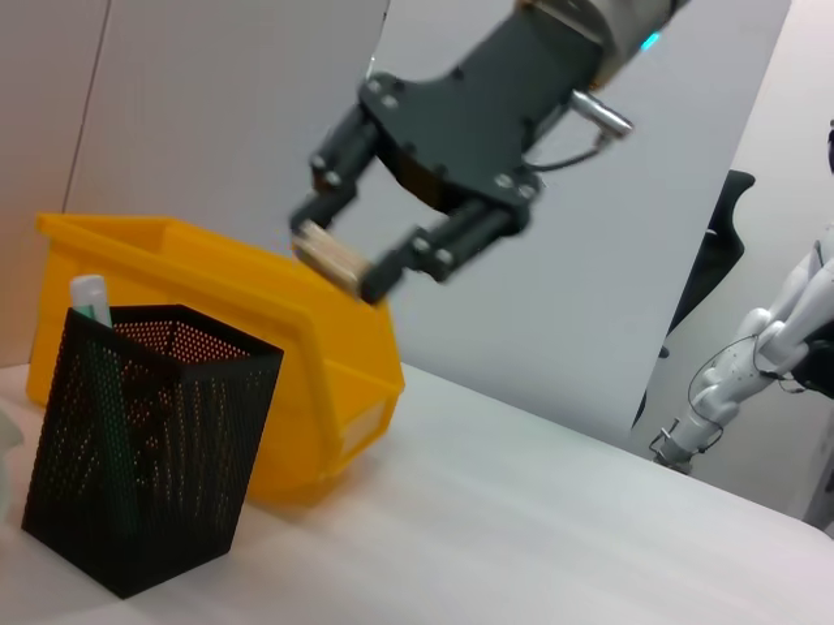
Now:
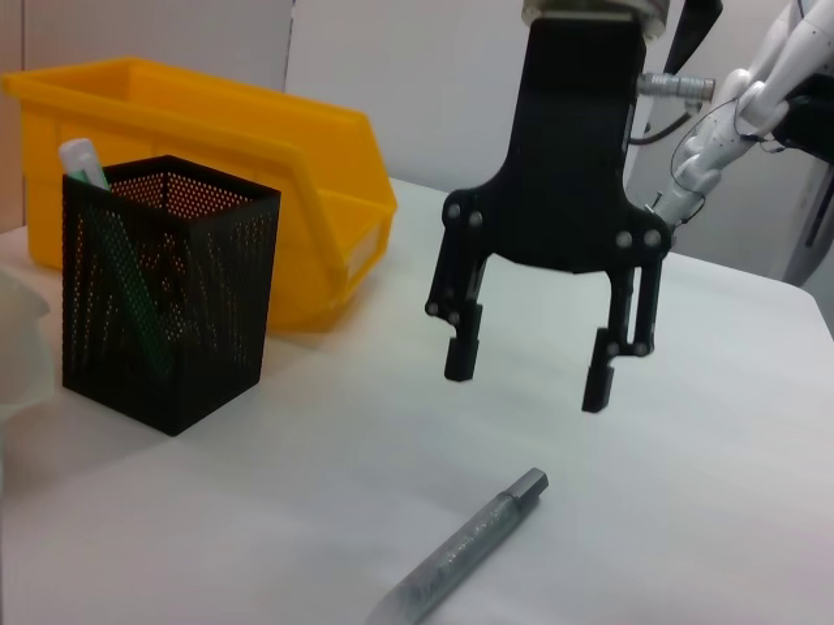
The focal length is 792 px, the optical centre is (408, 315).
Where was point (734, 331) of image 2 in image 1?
[748, 565]
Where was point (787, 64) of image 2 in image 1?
[807, 307]
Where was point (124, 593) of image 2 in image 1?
out of view
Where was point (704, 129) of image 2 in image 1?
[723, 361]
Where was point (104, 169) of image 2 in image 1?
[112, 308]
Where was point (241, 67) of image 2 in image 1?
[276, 243]
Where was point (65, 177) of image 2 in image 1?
[71, 310]
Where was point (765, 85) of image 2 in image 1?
[785, 325]
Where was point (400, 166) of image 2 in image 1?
[416, 353]
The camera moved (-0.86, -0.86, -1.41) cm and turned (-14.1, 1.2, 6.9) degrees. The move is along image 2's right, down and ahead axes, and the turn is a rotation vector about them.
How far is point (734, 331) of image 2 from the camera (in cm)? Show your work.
Match in image 1: (748, 565)
Lens distortion: small
Corrected for the turn = (748, 565) rotated by (14.1, -1.2, -6.9) degrees = (731, 323)
Shift in y = 323 - 331 = -8 px, too small to triangulate
Depth by eye ≈ 65.2 cm
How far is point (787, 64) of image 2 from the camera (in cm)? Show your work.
Match in image 1: (807, 307)
Lens distortion: small
Corrected for the turn = (807, 307) rotated by (14.1, -1.2, -6.9) degrees = (786, 60)
Shift in y = 60 - 64 = -4 px, too small to triangulate
Depth by eye ≈ 180.7 cm
